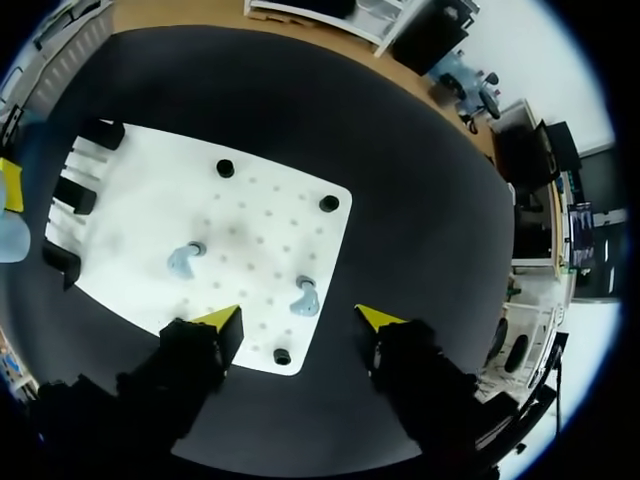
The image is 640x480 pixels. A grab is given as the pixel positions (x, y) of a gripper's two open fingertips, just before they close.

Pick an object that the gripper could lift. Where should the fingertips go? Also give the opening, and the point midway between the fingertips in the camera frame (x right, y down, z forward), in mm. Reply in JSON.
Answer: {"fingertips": [[280, 279], [323, 305]], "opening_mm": 37, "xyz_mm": [-3, 42, 145]}

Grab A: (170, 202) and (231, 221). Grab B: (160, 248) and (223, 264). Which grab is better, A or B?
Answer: B

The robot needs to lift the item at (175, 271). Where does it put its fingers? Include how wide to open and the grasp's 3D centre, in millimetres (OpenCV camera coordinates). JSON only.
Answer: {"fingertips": [[167, 251], [214, 262]], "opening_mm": 37, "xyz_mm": [-79, 16, 128]}

